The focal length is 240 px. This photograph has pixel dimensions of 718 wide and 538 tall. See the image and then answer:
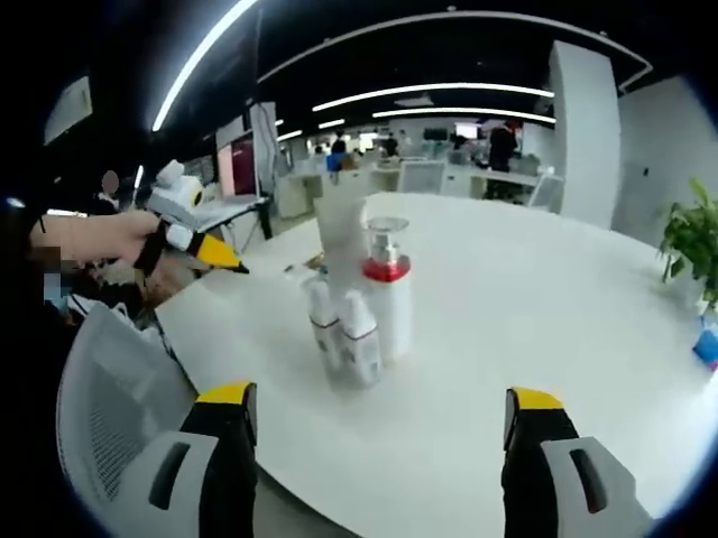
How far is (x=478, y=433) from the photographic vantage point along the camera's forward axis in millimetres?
178

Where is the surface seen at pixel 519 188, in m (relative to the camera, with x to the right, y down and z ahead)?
(1.676, -1.019, 2.179)

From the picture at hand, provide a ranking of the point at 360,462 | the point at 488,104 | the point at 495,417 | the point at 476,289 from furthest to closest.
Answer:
the point at 488,104
the point at 476,289
the point at 495,417
the point at 360,462

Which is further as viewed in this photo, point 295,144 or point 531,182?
point 295,144

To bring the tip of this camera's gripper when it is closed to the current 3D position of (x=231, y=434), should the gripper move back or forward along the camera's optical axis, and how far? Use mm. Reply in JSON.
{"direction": "back", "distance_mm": 71}

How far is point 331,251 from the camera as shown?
0.784 ft

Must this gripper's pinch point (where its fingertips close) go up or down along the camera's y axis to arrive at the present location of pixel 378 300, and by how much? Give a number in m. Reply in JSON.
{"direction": "up", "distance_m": 0.034}

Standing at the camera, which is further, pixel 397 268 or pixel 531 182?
pixel 531 182

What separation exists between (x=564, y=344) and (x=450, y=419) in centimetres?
20.8

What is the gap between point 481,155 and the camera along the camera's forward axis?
295.4cm

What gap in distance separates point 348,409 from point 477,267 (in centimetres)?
37.3

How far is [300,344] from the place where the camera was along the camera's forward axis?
311 millimetres

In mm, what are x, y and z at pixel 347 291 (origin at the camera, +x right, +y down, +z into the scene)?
(-22, 12, 202)

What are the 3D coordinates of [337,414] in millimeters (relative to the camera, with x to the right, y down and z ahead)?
(-37, 142, 217)

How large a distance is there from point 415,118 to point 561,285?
483.1 centimetres

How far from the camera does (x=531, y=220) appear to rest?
28.45 inches

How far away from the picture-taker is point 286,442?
0.185m

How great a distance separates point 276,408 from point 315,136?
5.221m

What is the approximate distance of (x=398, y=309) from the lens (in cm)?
22.4

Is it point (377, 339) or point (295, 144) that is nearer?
point (377, 339)

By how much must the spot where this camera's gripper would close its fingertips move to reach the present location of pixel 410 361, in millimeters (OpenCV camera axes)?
(34, 46, 145)

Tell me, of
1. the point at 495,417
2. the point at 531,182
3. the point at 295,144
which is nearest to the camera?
the point at 495,417

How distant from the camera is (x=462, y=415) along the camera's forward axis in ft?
0.656

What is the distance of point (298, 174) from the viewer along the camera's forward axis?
3261 millimetres

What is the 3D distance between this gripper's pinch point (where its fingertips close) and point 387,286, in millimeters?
95

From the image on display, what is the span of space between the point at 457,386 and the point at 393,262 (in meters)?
0.156

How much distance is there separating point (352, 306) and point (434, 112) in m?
5.034
